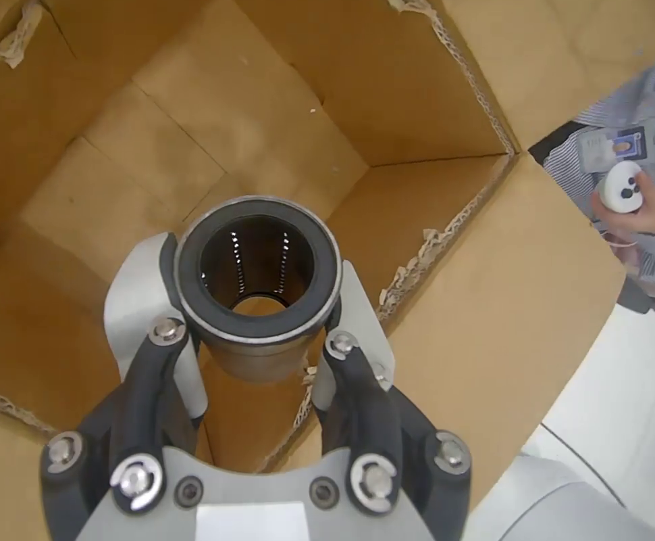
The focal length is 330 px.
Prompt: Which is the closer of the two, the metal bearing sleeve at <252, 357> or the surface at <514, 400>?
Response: The metal bearing sleeve at <252, 357>

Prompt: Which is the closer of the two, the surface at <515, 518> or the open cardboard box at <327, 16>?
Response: The open cardboard box at <327, 16>

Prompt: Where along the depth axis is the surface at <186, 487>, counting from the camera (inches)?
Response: 2.3 inches

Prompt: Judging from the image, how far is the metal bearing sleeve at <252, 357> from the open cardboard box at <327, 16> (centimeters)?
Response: 24.1 centimeters

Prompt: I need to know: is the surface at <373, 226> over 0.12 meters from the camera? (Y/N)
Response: Y

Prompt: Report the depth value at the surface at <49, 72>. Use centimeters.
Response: 13.1 centimeters

